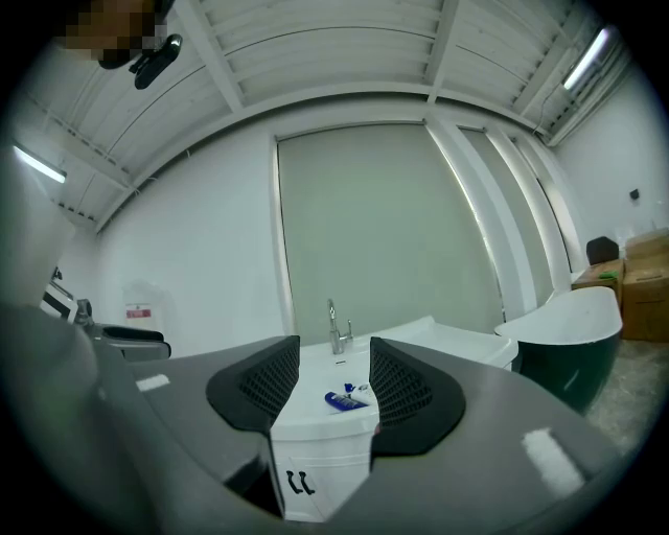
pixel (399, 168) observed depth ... 43.0 inches
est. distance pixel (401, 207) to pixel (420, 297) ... 24.1 inches
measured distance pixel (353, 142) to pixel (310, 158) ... 15.9 inches
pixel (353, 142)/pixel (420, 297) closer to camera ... Pixel (420, 297)
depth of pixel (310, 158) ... 45.1 inches
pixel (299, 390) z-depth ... 21.8 inches
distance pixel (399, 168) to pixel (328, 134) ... 28.3 inches
